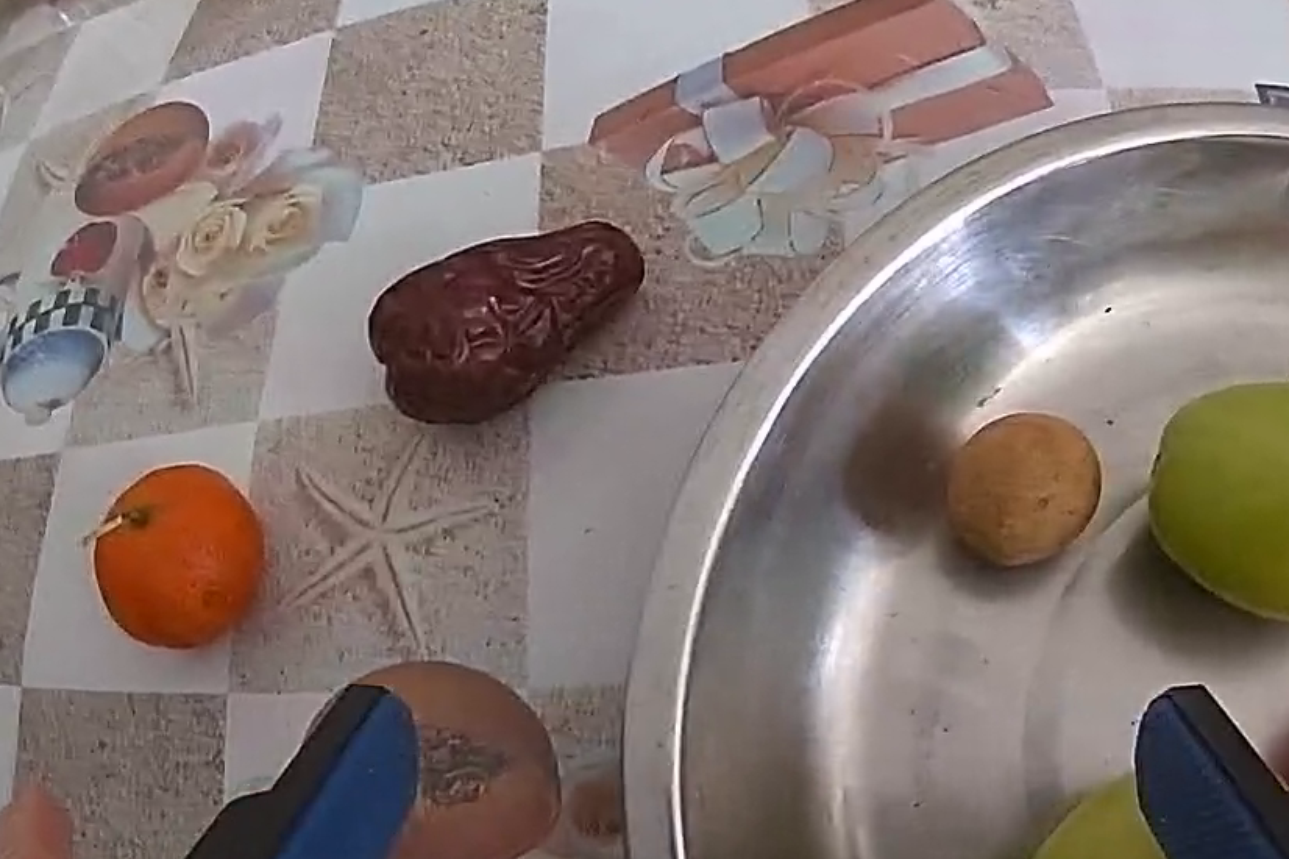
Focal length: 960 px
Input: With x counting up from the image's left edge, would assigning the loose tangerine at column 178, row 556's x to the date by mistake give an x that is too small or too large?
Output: Too small.
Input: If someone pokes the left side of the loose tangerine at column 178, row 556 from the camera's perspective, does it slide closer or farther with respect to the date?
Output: Closer.
